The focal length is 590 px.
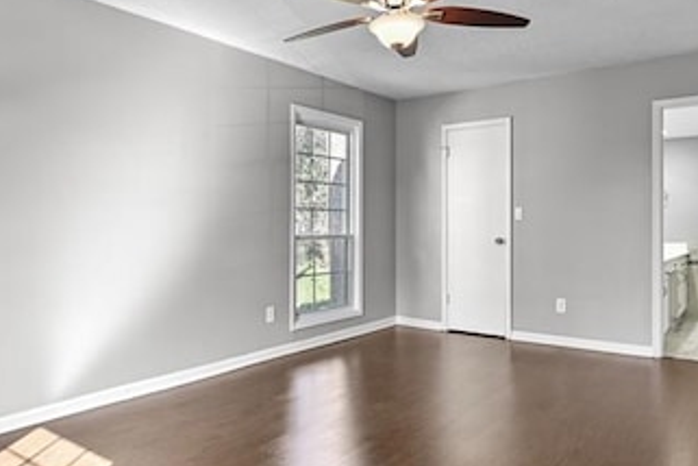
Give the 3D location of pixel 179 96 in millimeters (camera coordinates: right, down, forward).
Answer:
(-1208, -971, 4181)

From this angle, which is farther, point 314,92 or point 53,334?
point 314,92

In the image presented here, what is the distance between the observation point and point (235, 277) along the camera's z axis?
15.2ft

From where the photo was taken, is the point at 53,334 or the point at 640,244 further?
the point at 640,244

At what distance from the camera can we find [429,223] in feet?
20.7

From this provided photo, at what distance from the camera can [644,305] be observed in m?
5.01

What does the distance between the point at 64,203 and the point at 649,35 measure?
13.7ft

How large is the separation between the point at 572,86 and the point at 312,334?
325 centimetres

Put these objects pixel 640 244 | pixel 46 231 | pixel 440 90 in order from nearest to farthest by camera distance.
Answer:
pixel 46 231, pixel 640 244, pixel 440 90

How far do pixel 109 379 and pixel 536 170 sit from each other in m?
4.04

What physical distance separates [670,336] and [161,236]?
4.96 metres

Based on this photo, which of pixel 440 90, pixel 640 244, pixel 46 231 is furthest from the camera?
pixel 440 90

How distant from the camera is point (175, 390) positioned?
405 centimetres

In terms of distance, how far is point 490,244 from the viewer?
5905mm

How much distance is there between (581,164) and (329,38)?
2558mm

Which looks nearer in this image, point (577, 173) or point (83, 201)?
point (83, 201)

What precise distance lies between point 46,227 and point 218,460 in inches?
66.5

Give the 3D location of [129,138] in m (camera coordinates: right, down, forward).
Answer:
(-1.44, -0.63, 3.86)

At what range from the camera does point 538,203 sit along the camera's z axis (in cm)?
558

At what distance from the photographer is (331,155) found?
19.0 feet

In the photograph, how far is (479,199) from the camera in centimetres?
597

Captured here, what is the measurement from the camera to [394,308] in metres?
6.52

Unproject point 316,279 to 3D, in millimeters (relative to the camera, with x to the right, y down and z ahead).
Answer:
(-309, 435, 5592)
